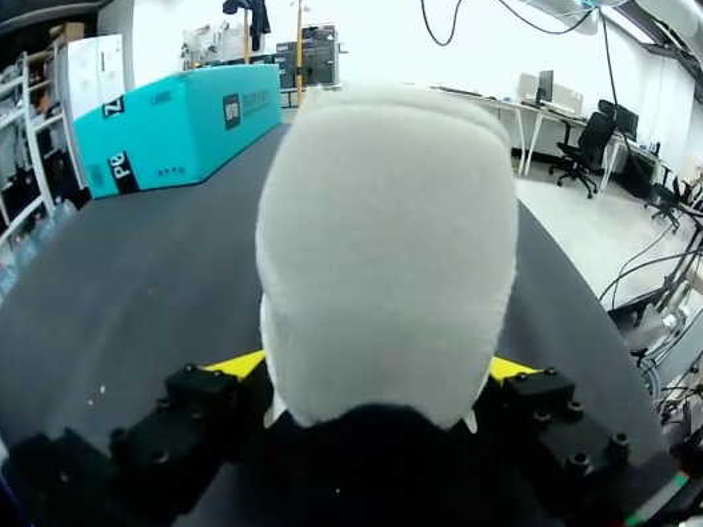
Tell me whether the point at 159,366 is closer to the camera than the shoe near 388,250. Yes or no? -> No
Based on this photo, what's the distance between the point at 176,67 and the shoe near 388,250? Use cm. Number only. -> 395.0
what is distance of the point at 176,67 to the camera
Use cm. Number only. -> 231.0
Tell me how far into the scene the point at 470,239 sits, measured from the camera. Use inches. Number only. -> 1.8
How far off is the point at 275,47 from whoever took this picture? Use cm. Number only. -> 206.5
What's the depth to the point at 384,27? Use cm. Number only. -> 210.6
